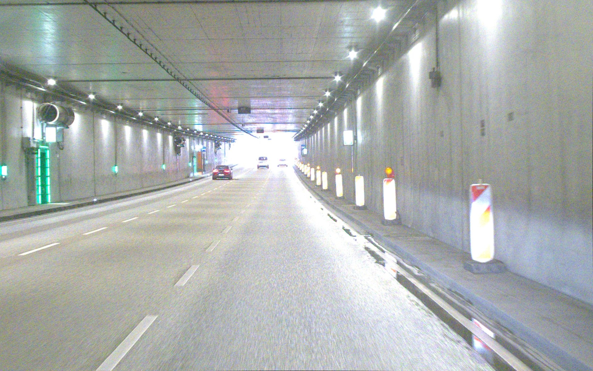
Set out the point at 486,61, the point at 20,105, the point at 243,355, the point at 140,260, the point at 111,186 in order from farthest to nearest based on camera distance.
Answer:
the point at 111,186 > the point at 20,105 > the point at 140,260 > the point at 486,61 > the point at 243,355

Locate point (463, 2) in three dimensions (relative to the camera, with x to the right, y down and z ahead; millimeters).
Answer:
(2975, -3131, 18677)

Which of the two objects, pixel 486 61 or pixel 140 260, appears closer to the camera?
pixel 486 61

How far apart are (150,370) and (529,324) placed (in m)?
3.75

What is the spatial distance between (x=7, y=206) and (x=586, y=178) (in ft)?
90.6

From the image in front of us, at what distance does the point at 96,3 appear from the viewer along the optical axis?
74.3 ft

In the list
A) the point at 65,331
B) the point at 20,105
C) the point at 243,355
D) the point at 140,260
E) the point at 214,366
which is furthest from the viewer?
the point at 20,105

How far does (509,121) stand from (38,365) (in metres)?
8.45

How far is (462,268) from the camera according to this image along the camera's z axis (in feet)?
51.7

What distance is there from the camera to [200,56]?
111 feet

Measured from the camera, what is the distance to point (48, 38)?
28951 millimetres

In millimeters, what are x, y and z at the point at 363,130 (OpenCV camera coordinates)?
(2886, -2097, 44022)

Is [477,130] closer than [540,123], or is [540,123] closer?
[540,123]

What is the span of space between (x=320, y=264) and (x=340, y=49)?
14936 millimetres

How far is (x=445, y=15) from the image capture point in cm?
2068

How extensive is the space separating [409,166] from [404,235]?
3999 millimetres

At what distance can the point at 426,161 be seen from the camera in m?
23.6

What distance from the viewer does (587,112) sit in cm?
1087

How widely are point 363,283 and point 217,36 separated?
14843 millimetres

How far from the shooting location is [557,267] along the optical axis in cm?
1193

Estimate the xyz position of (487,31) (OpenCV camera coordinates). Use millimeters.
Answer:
(2979, -2298, 16371)

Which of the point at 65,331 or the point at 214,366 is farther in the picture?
the point at 65,331

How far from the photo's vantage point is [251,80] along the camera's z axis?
139 feet
